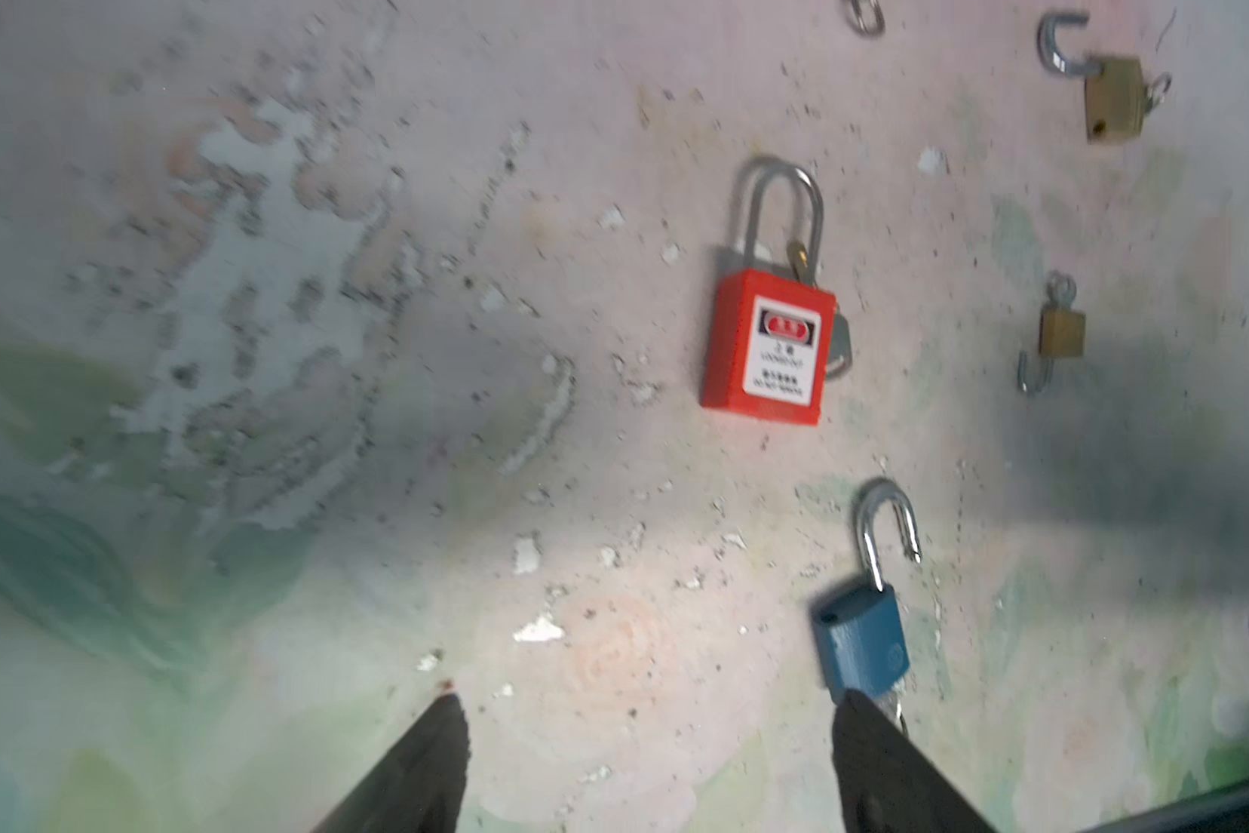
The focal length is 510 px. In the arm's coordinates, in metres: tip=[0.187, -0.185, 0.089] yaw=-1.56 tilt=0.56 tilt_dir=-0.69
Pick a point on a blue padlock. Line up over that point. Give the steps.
Blue padlock: pixel (857, 620)
Where the gripper would land: (548, 573)
Offset right in the picture ≈ 0.117 m
Offset up in the picture ≈ -0.027 m
Picture right, in the arm's axes = (cos(yaw), sin(yaw)) = (cos(-1.56), sin(-1.56)) = (0.011, -1.000)
Picture up, in the arm's axes = (-sin(yaw), cos(yaw)) = (1.000, 0.011)
Move = offset right × picture right + offset up × picture up = 0.117 × (0.011, -1.000) + (-0.027) × (1.000, 0.011) = (-0.026, -0.117) m
New position = tip + move = (0.187, -0.185) + (-0.026, -0.117) = (0.161, -0.302) m
Distance to move = √((-0.026)² + (-0.117)²) = 0.120 m
Lined up before moving (within 0.02 m)? 0.120 ≥ 0.02, so no
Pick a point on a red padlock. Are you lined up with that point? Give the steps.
Red padlock: pixel (772, 312)
Where the gripper would land: (548, 573)
Offset right in the picture ≈ 0.073 m
Offset up in the picture ≈ 0.081 m
Picture right, in the arm's axes = (cos(yaw), sin(yaw)) = (cos(-1.56), sin(-1.56)) = (0.011, -1.000)
Picture up, in the arm's axes = (-sin(yaw), cos(yaw)) = (1.000, 0.011)
Move = offset right × picture right + offset up × picture up = 0.073 × (0.011, -1.000) + 0.081 × (1.000, 0.011) = (0.082, -0.072) m
New position = tip + move = (0.187, -0.185) + (0.082, -0.072) = (0.269, -0.257) m
Distance to move = √(0.082² + (-0.072)²) = 0.109 m
Lined up (within 0.02 m)? 0.109 ≥ 0.02, so no
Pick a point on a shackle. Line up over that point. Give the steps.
Shackle: pixel (777, 167)
Where the gripper would land: (548, 573)
Offset right in the picture ≈ 0.089 m
Offset up in the picture ≈ 0.136 m
Picture right, in the arm's axes = (cos(yaw), sin(yaw)) = (cos(-1.56), sin(-1.56)) = (0.011, -1.000)
Picture up, in the arm's axes = (-sin(yaw), cos(yaw)) = (1.000, 0.011)
Move = offset right × picture right + offset up × picture up = 0.089 × (0.011, -1.000) + 0.136 × (1.000, 0.011) = (0.137, -0.088) m
New position = tip + move = (0.187, -0.185) + (0.137, -0.088) = (0.324, -0.273) m
Distance to move = √(0.137² + (-0.088)²) = 0.163 m
Lined up before moving (within 0.02 m)? 0.163 ≥ 0.02, so no
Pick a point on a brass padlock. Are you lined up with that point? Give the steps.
Brass padlock: pixel (1119, 92)
Where the gripper would land: (548, 573)
Offset right in the picture ≈ 0.277 m
Offset up in the picture ≈ 0.191 m
Picture right, in the arm's axes = (cos(yaw), sin(yaw)) = (cos(-1.56), sin(-1.56)) = (0.011, -1.000)
Picture up, in the arm's axes = (-sin(yaw), cos(yaw)) = (1.000, 0.011)
Move = offset right × picture right + offset up × picture up = 0.277 × (0.011, -1.000) + 0.191 × (1.000, 0.011) = (0.194, -0.275) m
New position = tip + move = (0.187, -0.185) + (0.194, -0.275) = (0.381, -0.460) m
Distance to move = √(0.194² + (-0.275)²) = 0.337 m
Lined up (within 0.02 m)? 0.337 ≥ 0.02, so no
